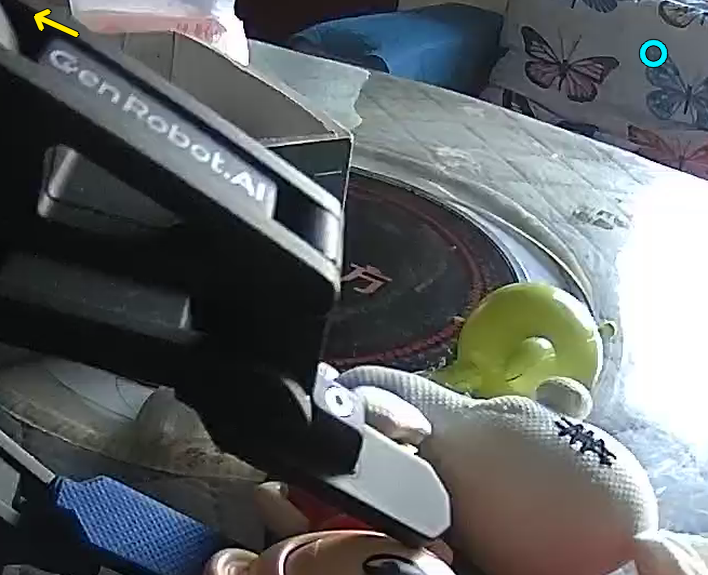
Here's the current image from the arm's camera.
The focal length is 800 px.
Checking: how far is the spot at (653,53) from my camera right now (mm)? 1530 mm
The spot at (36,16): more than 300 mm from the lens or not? no
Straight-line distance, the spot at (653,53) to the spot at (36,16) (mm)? 1634 mm
